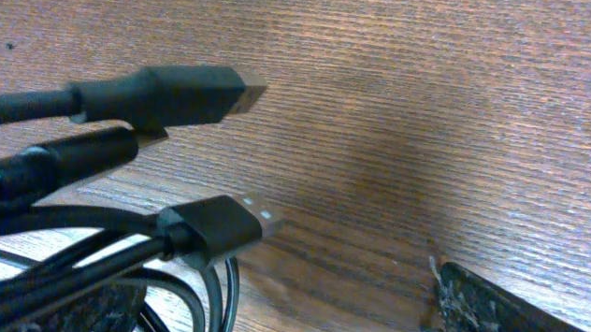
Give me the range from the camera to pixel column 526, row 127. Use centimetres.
Pixel column 526, row 127 lies at roughly 9.5 centimetres from the camera.
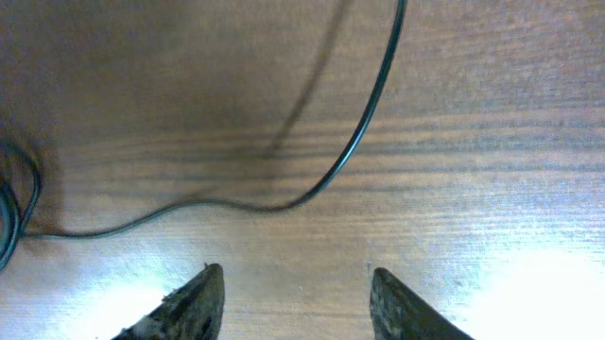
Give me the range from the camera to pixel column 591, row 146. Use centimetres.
Pixel column 591, row 146 lies at roughly 13.7 centimetres from the camera.
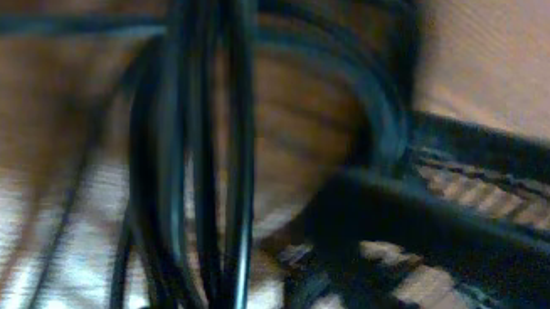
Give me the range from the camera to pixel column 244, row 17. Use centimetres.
Pixel column 244, row 17 lies at roughly 11.8 centimetres from the camera.
